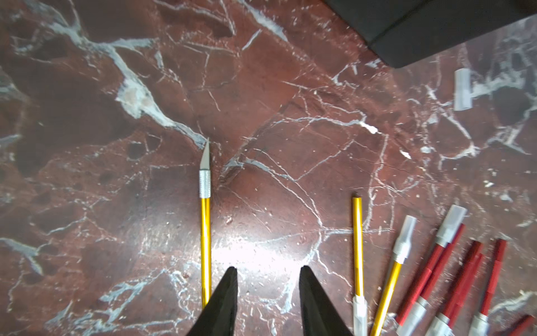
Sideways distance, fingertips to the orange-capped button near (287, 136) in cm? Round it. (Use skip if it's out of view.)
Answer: skip
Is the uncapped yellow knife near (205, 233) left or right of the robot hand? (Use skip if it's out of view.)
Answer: left
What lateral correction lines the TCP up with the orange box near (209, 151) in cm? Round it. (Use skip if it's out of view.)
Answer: skip
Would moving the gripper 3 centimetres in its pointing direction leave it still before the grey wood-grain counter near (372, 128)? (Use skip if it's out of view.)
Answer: skip
